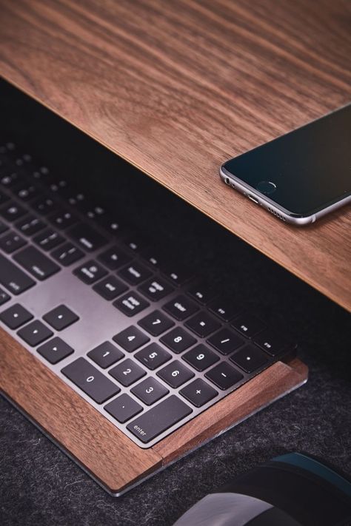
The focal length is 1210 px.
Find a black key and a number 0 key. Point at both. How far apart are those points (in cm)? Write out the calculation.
Black key: at (159, 419), depth ≈ 65.2 cm
Number 0 key: at (90, 380), depth ≈ 67.4 cm
Difference across the image ≈ 4.3 cm
Depth difference = 67.4 - 65.2 = 2.2 cm
Total distance = √(difference across the image² + depth difference²) = √(4.3² + 2.2²) = 4.8 cm
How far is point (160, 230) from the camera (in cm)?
81.7
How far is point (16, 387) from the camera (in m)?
0.673
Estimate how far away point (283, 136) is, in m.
0.704
